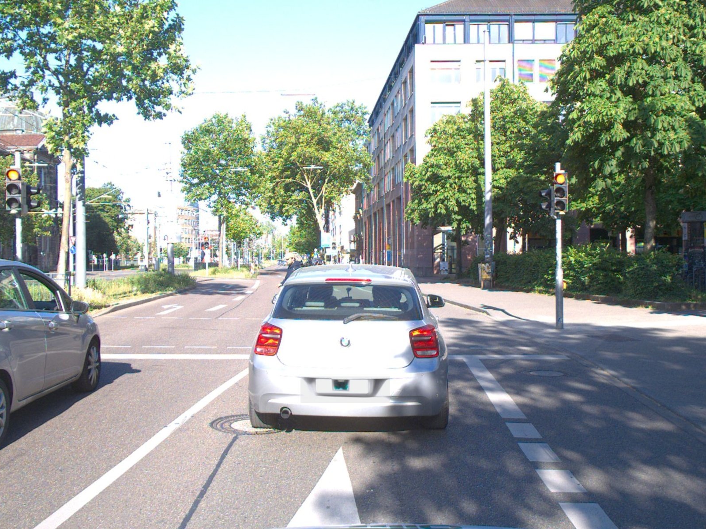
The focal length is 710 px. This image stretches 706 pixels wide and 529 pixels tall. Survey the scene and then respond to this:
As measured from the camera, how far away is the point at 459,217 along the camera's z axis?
37.3 meters

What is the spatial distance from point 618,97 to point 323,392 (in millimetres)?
18224

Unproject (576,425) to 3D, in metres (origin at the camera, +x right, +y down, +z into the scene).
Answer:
(2.07, 1.42, 6.56)

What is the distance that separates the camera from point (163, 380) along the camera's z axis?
28.3 feet

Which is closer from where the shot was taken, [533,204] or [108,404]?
[108,404]

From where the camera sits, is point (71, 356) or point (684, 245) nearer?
point (71, 356)

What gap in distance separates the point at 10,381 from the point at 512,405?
467 centimetres

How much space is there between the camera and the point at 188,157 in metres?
58.1

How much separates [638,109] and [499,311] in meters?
6.92

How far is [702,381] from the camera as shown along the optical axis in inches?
340

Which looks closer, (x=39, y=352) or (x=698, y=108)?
(x=39, y=352)

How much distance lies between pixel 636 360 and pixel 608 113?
464 inches

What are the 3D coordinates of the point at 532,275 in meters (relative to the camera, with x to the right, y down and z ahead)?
(7.63, 0.46, 30.09)

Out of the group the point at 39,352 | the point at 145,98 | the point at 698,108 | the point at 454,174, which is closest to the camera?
the point at 39,352

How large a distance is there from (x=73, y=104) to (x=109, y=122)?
1367 millimetres

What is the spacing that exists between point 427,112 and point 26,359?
54.9 m

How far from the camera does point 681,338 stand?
509 inches

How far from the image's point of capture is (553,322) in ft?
55.6

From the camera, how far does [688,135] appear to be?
19.7m

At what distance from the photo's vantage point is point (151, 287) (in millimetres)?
31220

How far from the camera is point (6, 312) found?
5.86 metres

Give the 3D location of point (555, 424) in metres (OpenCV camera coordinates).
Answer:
(1.86, 1.40, 6.50)

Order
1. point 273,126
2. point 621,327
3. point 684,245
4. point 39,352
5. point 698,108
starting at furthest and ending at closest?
1. point 273,126
2. point 684,245
3. point 698,108
4. point 621,327
5. point 39,352
